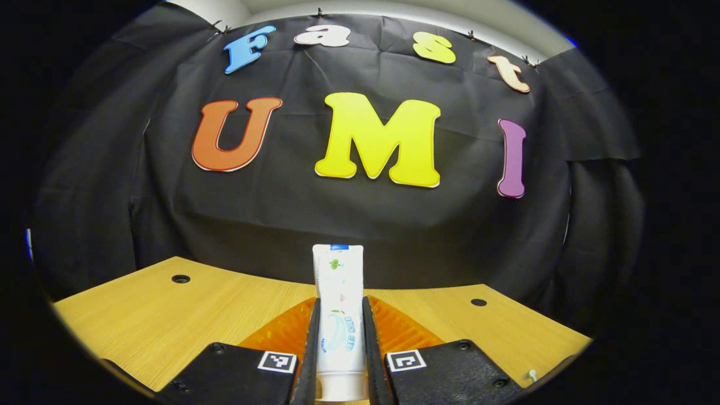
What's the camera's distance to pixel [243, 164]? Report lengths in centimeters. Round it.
roughly 55 centimeters
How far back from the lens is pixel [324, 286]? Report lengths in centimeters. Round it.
roughly 13 centimeters
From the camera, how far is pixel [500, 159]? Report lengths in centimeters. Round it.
roughly 58 centimeters
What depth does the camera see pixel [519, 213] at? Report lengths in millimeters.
roughly 566 millimeters
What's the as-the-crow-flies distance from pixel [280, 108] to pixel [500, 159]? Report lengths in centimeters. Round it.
roughly 75 centimeters
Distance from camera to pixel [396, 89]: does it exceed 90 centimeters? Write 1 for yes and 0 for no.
0
